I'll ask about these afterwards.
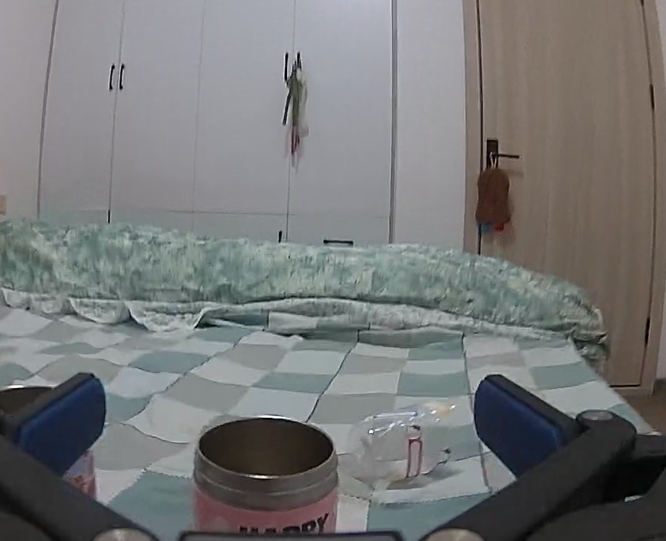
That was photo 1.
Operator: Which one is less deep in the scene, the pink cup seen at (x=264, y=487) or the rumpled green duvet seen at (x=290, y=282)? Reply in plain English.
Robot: The nearer to the camera, of the pink cup seen at (x=264, y=487) and the rumpled green duvet seen at (x=290, y=282), is the pink cup.
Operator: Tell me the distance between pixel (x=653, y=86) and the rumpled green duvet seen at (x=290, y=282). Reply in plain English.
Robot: Going straight from pixel (x=653, y=86) to the rumpled green duvet seen at (x=290, y=282) covers 1.96m.
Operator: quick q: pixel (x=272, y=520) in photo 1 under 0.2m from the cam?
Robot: no
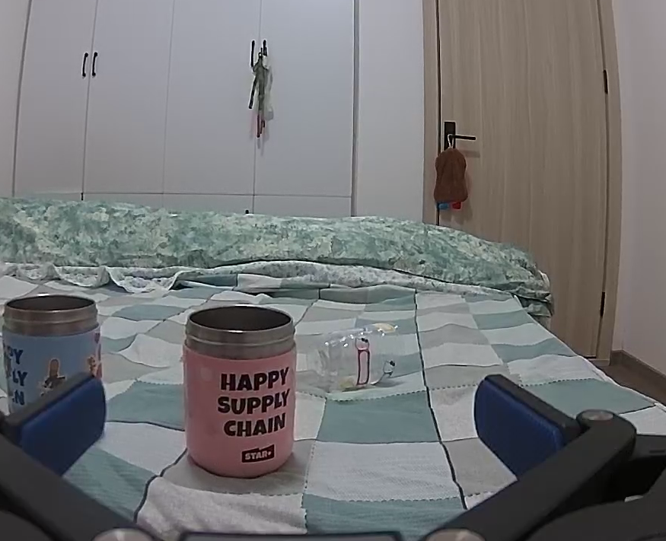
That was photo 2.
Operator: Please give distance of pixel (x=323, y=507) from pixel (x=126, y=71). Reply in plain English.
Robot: The straight-line distance between pixel (x=323, y=507) and pixel (x=126, y=71) is 2.56m.
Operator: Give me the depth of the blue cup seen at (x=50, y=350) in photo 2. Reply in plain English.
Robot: From where the picture was taken, the blue cup seen at (x=50, y=350) in photo 2 is about 0.37m away.
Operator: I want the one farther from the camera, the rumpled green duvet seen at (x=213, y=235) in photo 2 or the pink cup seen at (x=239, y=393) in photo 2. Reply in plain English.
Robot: Comparing how far the rumpled green duvet seen at (x=213, y=235) in photo 2 and the pink cup seen at (x=239, y=393) in photo 2 are from the camera, the farther is the rumpled green duvet.
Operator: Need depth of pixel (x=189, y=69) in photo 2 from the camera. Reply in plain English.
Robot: Pixel (x=189, y=69) in photo 2 sits 2.41m from the camera.
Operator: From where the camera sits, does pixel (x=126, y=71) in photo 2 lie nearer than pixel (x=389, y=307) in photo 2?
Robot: no
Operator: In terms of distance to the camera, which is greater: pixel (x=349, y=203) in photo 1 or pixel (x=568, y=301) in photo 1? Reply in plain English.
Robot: From the camera's viewpoint, the farther of pixel (x=349, y=203) in photo 1 and pixel (x=568, y=301) in photo 1 is pixel (x=349, y=203) in photo 1.
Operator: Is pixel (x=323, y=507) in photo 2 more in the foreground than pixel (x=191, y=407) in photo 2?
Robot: yes
